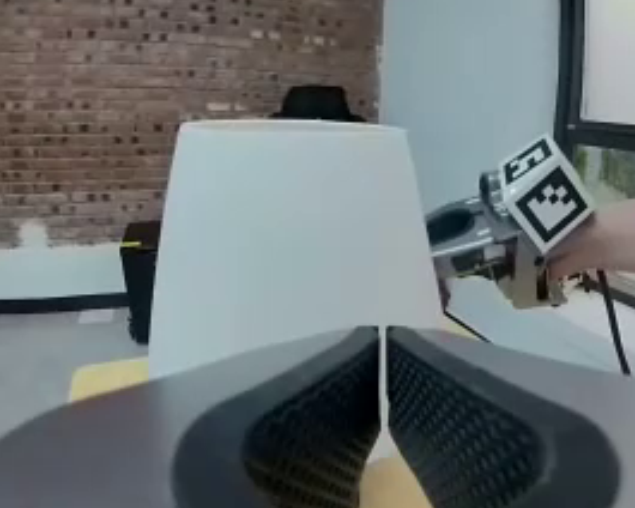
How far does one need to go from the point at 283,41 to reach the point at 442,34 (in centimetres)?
85.0

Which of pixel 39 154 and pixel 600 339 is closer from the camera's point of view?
pixel 600 339

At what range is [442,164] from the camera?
1.682m

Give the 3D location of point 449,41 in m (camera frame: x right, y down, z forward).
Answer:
(0.619, -0.992, 1.441)

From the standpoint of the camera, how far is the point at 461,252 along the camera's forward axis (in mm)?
318

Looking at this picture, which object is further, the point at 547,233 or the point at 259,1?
the point at 259,1

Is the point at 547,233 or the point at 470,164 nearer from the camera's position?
the point at 547,233

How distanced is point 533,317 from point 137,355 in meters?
1.644

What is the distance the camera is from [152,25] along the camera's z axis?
149.3 centimetres

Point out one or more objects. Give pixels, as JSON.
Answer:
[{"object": "shade", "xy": [281, 248]}]

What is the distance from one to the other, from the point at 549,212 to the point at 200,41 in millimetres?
1854

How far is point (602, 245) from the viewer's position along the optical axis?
0.268 m

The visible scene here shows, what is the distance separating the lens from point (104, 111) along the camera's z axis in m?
1.594

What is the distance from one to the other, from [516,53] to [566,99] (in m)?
0.288

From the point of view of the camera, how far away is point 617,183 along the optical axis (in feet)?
3.761

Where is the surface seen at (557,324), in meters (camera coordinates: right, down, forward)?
(0.827, 0.294, 1.156)

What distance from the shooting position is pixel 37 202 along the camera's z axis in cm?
165.1

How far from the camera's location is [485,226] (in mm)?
316
